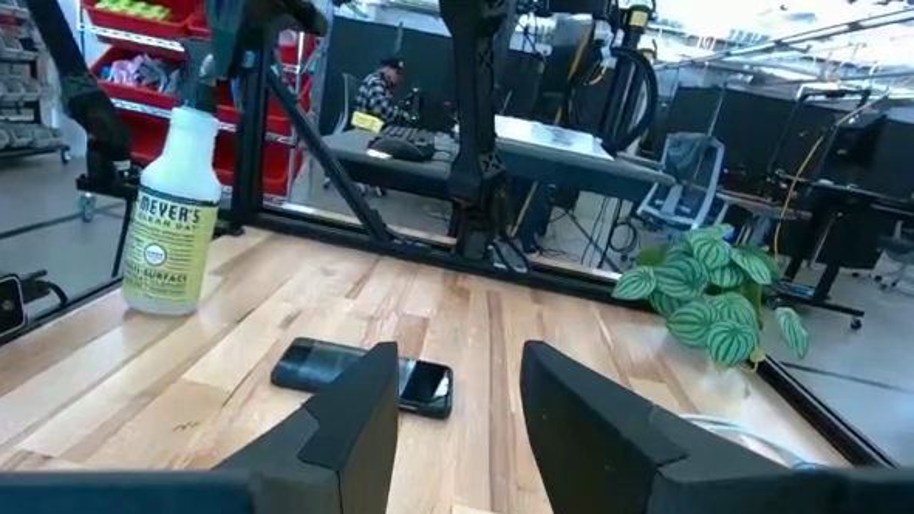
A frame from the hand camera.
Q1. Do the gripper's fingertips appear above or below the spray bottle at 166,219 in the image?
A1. below

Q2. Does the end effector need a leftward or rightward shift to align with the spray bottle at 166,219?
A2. left

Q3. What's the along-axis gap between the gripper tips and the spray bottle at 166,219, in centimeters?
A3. 33.4 cm

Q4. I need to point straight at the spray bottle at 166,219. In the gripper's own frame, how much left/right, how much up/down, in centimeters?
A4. left 23.2 cm, down 4.8 cm

